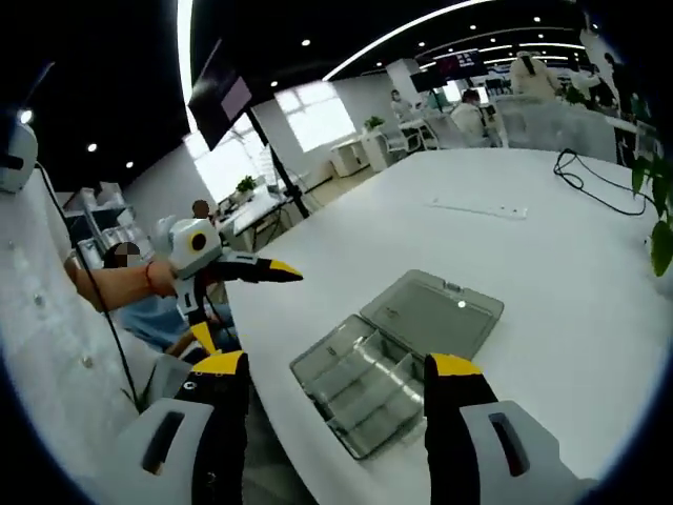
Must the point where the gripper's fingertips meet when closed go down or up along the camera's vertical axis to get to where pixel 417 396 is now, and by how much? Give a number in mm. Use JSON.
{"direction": "down", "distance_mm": 93}

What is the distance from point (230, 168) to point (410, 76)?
12.903ft

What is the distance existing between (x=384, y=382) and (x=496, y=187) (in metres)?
0.58

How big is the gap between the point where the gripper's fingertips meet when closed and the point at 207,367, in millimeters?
79

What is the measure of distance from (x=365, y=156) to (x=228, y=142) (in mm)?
3034

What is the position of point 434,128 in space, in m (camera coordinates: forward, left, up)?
(1.732, -0.935, 1.235)

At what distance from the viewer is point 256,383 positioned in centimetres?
30.7

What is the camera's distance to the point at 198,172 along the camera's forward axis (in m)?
3.82

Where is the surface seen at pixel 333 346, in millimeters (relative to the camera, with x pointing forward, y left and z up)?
(287, 5, -122)

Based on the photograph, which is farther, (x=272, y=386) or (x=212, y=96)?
(x=212, y=96)

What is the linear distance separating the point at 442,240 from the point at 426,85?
143.91 inches

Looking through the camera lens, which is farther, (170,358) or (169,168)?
(169,168)

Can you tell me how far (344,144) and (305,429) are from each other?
482.9 cm

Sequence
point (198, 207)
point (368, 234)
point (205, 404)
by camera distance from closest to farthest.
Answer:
point (205, 404) < point (368, 234) < point (198, 207)

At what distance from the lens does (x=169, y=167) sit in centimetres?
351.3

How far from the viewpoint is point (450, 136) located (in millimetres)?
1615

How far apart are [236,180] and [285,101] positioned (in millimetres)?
2209

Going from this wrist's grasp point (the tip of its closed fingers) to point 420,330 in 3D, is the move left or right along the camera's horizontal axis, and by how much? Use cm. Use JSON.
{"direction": "right", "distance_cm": 9.8}

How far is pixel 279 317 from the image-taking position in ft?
1.43

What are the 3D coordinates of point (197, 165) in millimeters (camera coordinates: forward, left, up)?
(3778, 2988, 1961)

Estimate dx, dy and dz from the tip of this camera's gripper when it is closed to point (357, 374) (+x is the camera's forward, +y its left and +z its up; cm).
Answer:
(13.6, -2.2, -9.0)

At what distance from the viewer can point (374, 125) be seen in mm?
3637

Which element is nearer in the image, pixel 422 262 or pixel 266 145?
pixel 422 262

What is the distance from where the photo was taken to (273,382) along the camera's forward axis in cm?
29.8

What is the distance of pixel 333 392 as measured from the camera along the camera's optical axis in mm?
250

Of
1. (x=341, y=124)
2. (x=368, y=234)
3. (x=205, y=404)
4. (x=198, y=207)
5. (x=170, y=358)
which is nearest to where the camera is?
(x=205, y=404)

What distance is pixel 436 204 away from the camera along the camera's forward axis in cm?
53.9
